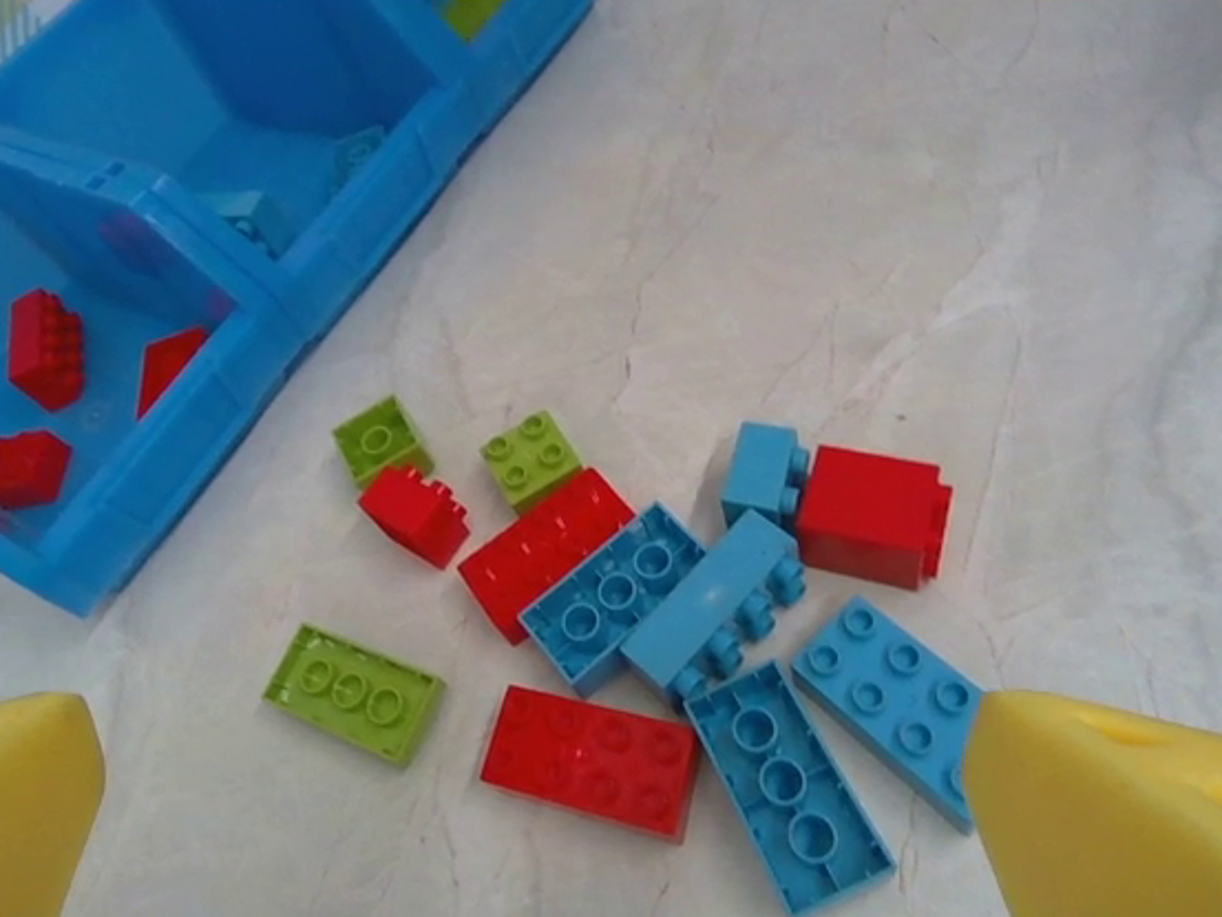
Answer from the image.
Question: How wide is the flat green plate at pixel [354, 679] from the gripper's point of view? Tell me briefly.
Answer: The real width of the flat green plate at pixel [354, 679] is roughly 3.1 centimetres.

